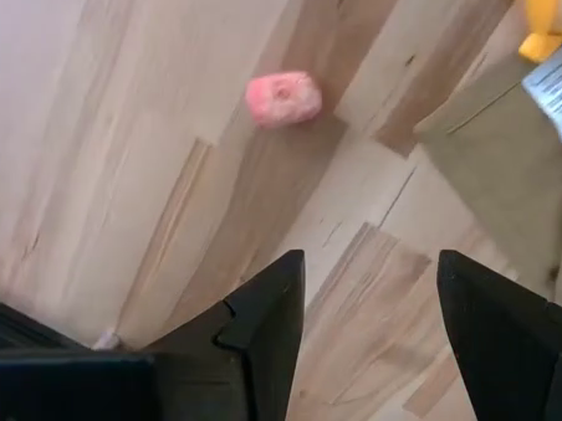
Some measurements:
### Before approaching the small pink fruit, how far must I move horizontally and vertically to be lined up (millimetres)? Roughly is fine. Spell it out.
Left: thirty-seven millimetres; up: thirty-nine millimetres

### What's the depth of the small pink fruit in this frame (millimetres)? Roughly is fine. Spell it out.
One hundred eighty millimetres

